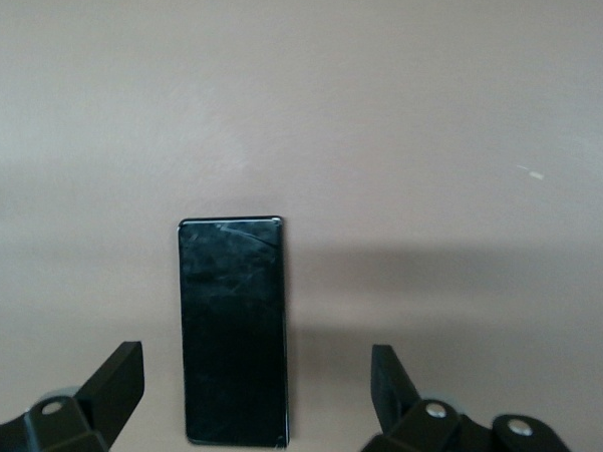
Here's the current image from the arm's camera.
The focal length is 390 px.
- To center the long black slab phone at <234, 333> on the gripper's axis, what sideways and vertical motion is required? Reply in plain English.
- The alignment correction needed for the long black slab phone at <234, 333> in gripper coordinates is 2.3 centimeters to the left and 3.1 centimeters down.
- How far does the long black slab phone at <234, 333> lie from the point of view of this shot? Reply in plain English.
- The camera's distance to the long black slab phone at <234, 333> comes out to 25.9 centimeters.
